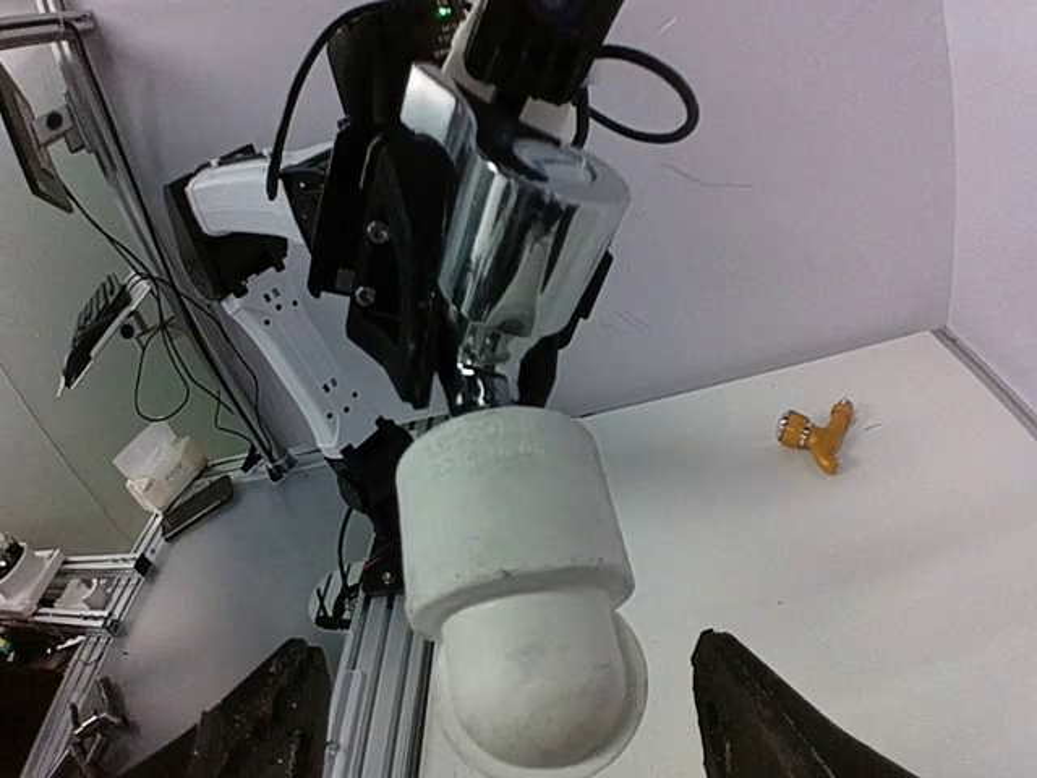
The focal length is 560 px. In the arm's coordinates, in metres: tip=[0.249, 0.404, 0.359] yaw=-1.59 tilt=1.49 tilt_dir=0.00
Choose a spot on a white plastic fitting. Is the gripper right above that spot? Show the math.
White plastic fitting: at (516, 566)
Spot straight below the gripper: (519, 669)
Gap right in the image ≈ 0.008 m
Gap up in the image ≈ -0.003 m
Image right, in the arm's axes = (cos(yaw), sin(yaw)) = (cos(-1.59), sin(-1.59)) = (-0.019, -1.000)
Image up, in the arm's axes = (-sin(yaw), cos(yaw)) = (1.000, -0.019)
Move = gap right × image right + gap up × image up = 0.008 × (-0.019, -1.000) + (-0.003) × (1.000, -0.019) = (-0.003, -0.008) m
Goal = tip + move = (0.249, 0.404) + (-0.003, -0.008) = (0.246, 0.396) m
Distance to move = √((-0.003)² + (-0.008)²) = 0.009 m
Lined up (within 0.02 m)? 0.009 < 0.02, so yes
